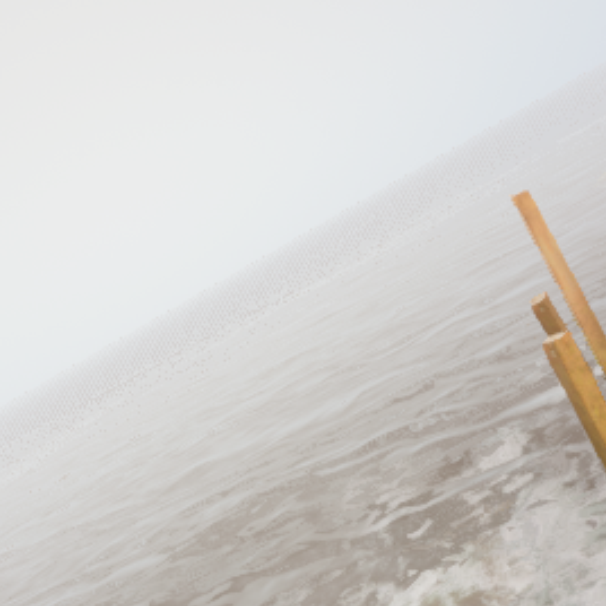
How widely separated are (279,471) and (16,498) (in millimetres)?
39948

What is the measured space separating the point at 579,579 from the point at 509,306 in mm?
20617

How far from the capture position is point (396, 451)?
76.5 feet

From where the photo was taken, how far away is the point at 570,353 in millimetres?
12899

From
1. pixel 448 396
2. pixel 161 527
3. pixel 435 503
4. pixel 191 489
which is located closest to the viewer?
pixel 435 503

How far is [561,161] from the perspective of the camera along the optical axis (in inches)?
3084

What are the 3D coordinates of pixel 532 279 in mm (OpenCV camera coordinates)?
(10712, -1243, 35148)

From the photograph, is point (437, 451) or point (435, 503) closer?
point (435, 503)

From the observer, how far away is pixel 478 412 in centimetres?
2271

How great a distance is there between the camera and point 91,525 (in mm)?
35929

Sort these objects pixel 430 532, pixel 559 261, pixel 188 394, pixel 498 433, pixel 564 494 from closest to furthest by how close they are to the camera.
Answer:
pixel 559 261 < pixel 564 494 < pixel 430 532 < pixel 498 433 < pixel 188 394

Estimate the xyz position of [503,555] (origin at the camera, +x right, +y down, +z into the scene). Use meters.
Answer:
(3.60, 4.55, 14.03)

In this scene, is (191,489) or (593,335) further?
(191,489)

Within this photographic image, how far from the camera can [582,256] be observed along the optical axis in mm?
34102

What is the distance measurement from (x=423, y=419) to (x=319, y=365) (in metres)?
18.9

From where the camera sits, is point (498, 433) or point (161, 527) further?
point (161, 527)

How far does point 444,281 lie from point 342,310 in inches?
564

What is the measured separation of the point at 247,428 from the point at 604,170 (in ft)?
115

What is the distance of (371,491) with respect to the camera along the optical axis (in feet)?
69.9

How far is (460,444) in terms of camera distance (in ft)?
69.4

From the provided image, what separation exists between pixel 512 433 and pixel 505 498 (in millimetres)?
3372

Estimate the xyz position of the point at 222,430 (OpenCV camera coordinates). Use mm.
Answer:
(-4586, 6951, 40587)

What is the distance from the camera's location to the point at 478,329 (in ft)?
105
